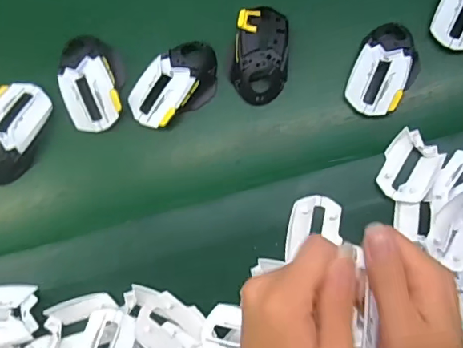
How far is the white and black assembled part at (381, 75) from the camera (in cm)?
58.0
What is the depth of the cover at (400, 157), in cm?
56.2
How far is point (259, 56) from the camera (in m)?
0.570
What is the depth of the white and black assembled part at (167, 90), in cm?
57.7
